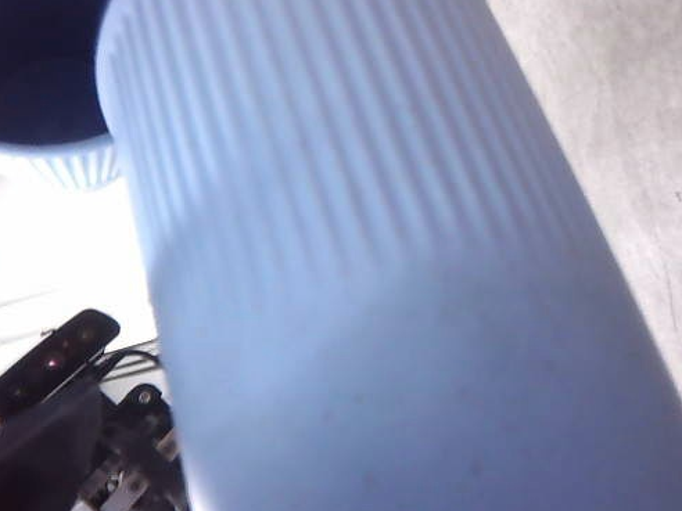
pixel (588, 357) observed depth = 0.073 m
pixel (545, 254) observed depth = 0.076 m
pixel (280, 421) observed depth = 0.072 m
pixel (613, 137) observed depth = 0.346 m
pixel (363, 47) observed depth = 0.080 m
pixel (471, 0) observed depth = 0.092 m
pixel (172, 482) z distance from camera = 0.265 m
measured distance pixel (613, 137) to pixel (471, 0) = 0.286 m
